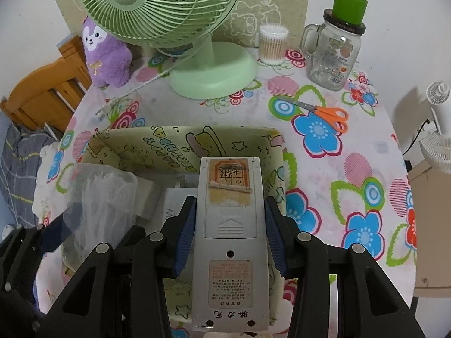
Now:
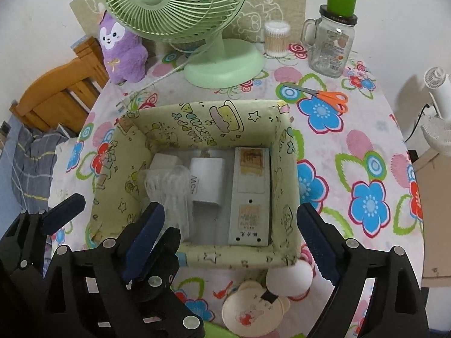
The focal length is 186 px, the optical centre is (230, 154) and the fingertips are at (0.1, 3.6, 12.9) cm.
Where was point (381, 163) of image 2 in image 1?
[379, 190]
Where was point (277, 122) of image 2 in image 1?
[266, 154]
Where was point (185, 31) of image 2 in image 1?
[165, 35]
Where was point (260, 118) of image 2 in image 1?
[246, 148]
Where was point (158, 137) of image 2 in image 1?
[133, 159]
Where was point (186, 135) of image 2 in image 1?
[161, 159]
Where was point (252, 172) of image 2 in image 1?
[232, 200]
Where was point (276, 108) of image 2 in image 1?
[266, 138]
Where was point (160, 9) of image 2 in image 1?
[135, 10]
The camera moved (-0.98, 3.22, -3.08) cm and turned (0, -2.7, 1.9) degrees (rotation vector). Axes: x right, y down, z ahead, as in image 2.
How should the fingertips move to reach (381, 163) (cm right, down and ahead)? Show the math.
Same point in image 1: (379, 190)
Lens distortion: too large to triangulate
Depth by eye ≈ 22.5 cm
Right of the camera ≈ 24.2 cm
Down from the camera ≈ 1.4 cm
From the fingertips = (right, down, depth) − fingertips = (24.2, 1.4, 22.5) − (0.1, 3.6, 12.9) = (24.1, -2.2, 9.6) cm
If I closed now, would that point be between the fingertips? no
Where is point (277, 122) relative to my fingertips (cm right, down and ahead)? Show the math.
Same point in image 1: (266, 154)
Lens distortion: small
With the camera's turn undone = (266, 154) rotated by (0, 2.7, -1.9) degrees = (275, 153)
Shift in y = 153 − 122 = 31 px
Pixels from centre = 153 − 154 = -1 px
Depth = (focal length × move down − pixels from centre × move ahead) / shift = (186 × 3.22 − (-1) × (-3.08)) / 31 = (598.92 − 3.08) / 31 = 595.84 / 31 = 19.2 cm
Right of the camera ≈ 5.0 cm
Down from the camera ≈ -3.4 cm
From the fingertips = (right, down, depth) − fingertips = (5.0, -3.4, 19.2) − (0.1, 3.6, 12.9) = (4.9, -7.0, 6.3) cm
If I closed now, would that point be between the fingertips? no
